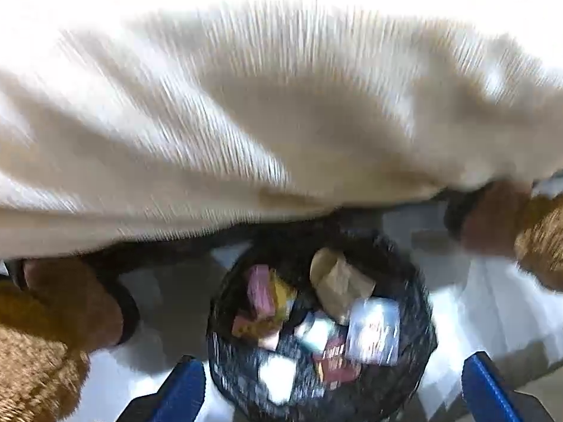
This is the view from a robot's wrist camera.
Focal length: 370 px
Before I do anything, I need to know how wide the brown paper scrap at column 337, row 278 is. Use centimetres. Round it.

About 8 centimetres, judging by the image.

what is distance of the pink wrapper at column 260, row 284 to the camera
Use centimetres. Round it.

Depth: 45 centimetres.

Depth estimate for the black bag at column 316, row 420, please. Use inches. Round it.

The depth is 17 inches.

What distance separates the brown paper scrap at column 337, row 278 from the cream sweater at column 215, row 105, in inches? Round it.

Just about 15 inches.

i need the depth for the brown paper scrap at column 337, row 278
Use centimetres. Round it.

The brown paper scrap at column 337, row 278 sits about 47 centimetres away.

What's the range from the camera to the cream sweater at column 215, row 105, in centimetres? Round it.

Roughly 9 centimetres.

